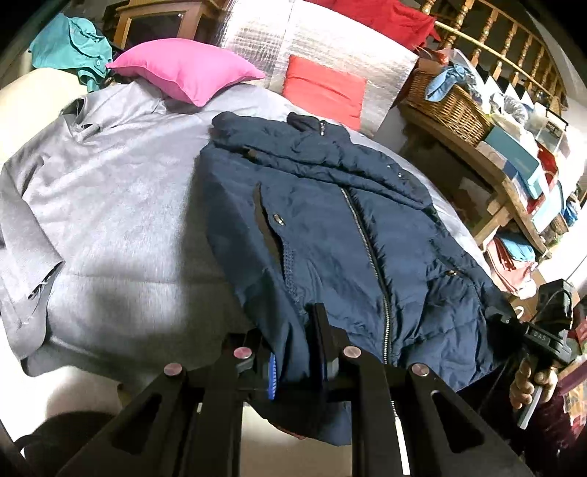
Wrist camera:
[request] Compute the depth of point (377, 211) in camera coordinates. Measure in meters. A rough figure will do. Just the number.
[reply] 0.34
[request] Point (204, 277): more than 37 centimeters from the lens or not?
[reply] No.
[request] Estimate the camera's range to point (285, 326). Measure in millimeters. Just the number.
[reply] 97
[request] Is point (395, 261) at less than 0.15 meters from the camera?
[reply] No.
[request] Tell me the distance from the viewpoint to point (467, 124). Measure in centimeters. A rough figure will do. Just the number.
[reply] 64
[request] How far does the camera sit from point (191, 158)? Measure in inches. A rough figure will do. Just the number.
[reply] 12
